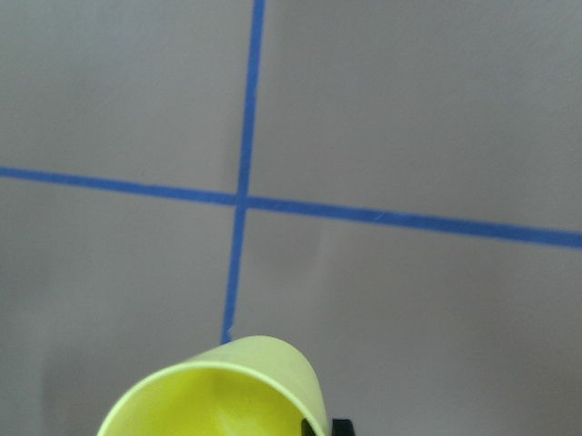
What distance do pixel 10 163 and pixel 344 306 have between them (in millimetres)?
367

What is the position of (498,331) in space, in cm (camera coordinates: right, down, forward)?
(13.9, 7.7, 28.0)

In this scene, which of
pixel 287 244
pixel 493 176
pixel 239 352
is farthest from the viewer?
pixel 287 244

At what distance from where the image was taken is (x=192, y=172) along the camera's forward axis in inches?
14.08

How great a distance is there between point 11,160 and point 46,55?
0.367ft

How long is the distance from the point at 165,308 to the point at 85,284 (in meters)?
0.090

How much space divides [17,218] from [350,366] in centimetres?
35.7

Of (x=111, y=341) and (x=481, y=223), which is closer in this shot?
(x=481, y=223)

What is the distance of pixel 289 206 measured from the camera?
329mm

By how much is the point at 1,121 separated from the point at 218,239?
0.280 metres

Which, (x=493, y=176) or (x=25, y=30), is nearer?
(x=493, y=176)

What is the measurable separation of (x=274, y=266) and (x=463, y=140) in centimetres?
16.7

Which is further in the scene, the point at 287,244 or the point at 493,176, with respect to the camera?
the point at 287,244

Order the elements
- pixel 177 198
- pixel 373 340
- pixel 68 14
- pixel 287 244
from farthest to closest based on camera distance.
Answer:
pixel 68 14 → pixel 177 198 → pixel 287 244 → pixel 373 340

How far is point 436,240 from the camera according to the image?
0.293 metres

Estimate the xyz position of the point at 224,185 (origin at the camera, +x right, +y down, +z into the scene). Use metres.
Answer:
(-0.056, -0.025, 0.348)

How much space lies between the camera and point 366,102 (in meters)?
0.309

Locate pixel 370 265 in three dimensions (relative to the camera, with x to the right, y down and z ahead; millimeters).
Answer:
(58, 36, 308)

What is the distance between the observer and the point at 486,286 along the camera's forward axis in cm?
28.3

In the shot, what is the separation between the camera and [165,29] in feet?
1.200

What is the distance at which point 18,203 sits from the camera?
423mm

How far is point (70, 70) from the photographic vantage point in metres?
0.401

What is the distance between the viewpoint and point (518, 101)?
0.276 m
